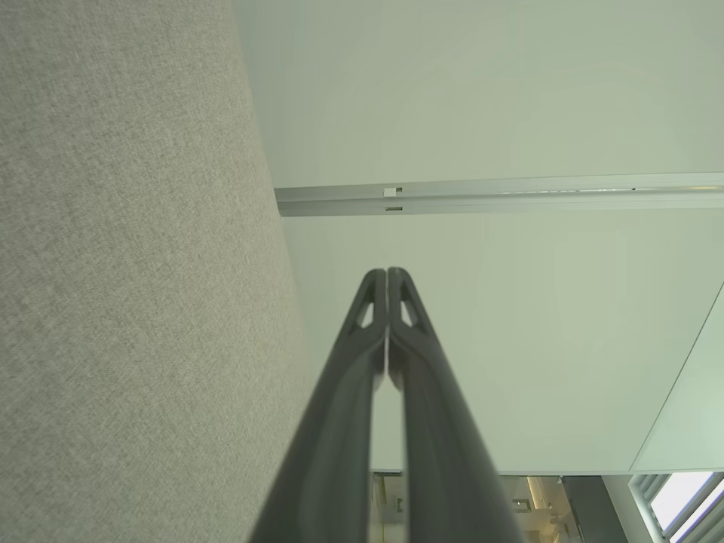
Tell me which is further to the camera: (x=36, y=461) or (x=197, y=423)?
(x=197, y=423)

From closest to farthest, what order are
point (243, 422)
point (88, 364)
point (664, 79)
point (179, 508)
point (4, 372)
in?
point (4, 372)
point (88, 364)
point (179, 508)
point (243, 422)
point (664, 79)

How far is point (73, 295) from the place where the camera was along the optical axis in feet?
0.523

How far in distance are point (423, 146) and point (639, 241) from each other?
1.453 ft

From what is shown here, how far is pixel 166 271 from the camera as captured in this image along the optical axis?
0.218 metres

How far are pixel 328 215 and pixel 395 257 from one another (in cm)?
16.5

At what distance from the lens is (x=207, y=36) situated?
0.872ft

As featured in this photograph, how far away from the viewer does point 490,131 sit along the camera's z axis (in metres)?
0.606

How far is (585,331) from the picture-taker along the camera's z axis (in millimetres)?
786

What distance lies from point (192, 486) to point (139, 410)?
0.257 ft

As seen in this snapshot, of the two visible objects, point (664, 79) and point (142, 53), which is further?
point (664, 79)

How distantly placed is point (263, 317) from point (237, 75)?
222 millimetres

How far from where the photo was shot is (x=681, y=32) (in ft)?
1.571

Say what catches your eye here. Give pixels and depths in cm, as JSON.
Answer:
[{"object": "grey tabletop", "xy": [65, 286], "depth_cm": 15.5}]

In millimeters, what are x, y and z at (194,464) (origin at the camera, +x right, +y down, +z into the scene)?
(-107, 125, 243)

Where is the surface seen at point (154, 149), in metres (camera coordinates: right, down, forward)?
(-0.116, -0.069, 0.208)

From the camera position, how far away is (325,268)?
0.823 m

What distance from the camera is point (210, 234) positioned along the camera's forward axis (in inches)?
10.45
